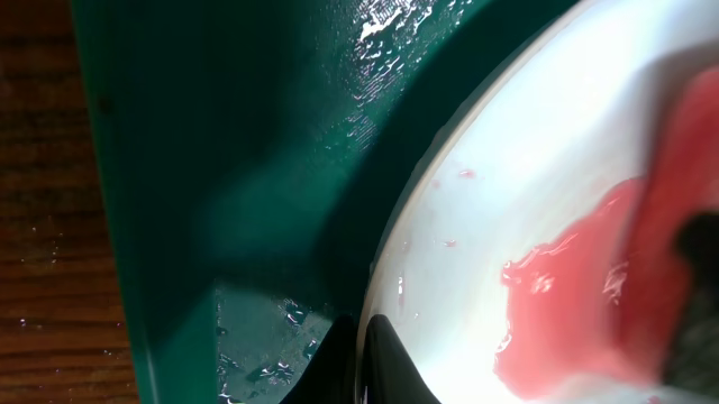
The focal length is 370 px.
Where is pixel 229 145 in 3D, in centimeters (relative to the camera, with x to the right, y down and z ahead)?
(-2.8, -1.2, 7.6)

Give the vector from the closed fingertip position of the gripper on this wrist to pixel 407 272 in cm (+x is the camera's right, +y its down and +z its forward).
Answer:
(1.3, -1.6, 0.1)

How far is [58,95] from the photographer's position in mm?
69

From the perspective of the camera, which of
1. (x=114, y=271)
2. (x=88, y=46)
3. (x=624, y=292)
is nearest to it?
(x=88, y=46)

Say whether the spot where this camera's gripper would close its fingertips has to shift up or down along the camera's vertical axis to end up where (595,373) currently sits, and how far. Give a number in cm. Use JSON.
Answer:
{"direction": "down", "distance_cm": 2.5}

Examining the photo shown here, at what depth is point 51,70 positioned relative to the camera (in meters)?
0.067

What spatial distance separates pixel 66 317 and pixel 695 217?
0.166 m

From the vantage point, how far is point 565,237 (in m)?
0.101

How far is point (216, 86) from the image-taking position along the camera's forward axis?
71mm

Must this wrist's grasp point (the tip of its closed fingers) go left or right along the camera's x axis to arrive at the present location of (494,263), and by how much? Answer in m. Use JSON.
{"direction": "right", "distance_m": 0.038}

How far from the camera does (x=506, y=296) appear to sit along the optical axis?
10.6 centimetres

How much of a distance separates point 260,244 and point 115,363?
0.055 metres

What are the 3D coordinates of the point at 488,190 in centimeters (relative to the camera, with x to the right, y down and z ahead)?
(3.2, -0.3, 9.1)

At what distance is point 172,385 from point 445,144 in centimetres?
9.9

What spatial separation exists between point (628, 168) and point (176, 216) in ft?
0.374

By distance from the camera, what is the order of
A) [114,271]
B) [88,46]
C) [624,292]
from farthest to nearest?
[624,292] > [114,271] > [88,46]

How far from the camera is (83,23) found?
0.064 metres

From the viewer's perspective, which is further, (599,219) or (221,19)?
(599,219)

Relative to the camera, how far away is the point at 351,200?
8.7 centimetres

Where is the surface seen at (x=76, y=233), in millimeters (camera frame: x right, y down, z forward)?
(-64, 7, 81)

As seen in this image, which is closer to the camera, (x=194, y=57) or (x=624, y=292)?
(x=194, y=57)

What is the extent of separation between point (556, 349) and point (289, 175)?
0.102m

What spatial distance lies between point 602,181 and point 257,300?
0.096 meters

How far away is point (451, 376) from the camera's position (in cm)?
11.4

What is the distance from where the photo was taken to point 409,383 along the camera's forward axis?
0.198ft

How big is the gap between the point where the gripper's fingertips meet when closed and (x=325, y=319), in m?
0.011

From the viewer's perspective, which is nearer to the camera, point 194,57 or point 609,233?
point 194,57
